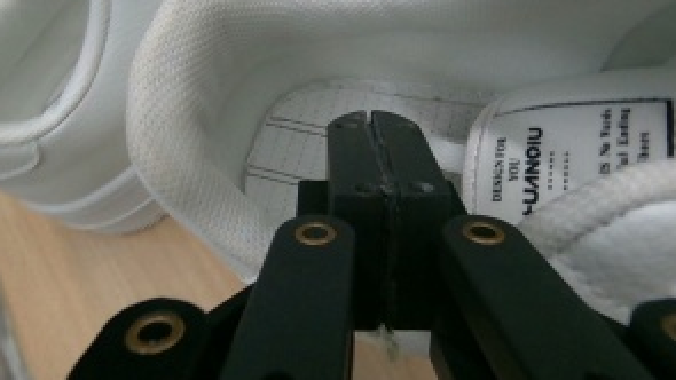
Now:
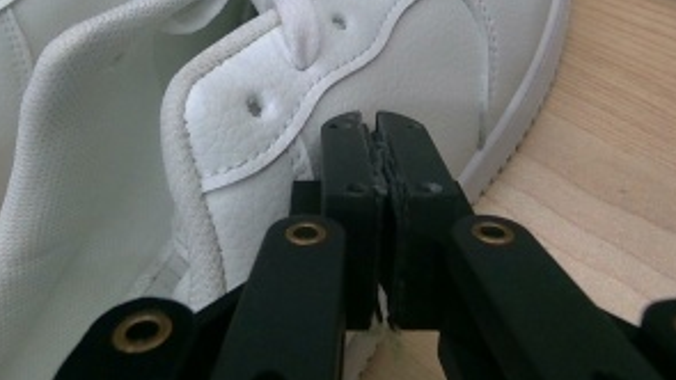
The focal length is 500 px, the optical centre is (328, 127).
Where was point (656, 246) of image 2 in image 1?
out of view
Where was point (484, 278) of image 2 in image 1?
on the gripper
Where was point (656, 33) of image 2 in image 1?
out of view
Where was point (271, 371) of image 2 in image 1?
on the gripper
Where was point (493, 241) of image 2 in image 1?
on the gripper
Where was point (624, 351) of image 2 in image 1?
on the gripper
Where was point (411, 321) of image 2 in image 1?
on the gripper
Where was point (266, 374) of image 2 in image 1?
on the gripper
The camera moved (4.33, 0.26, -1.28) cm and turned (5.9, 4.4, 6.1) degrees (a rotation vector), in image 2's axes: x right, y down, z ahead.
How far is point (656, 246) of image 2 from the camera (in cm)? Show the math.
Match in image 1: out of view, so can't triangulate
Depth ≈ 15.1 cm
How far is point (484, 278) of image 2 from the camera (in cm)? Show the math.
Match in image 1: it moves with the camera, so can't triangulate
Depth ≈ 6.2 cm
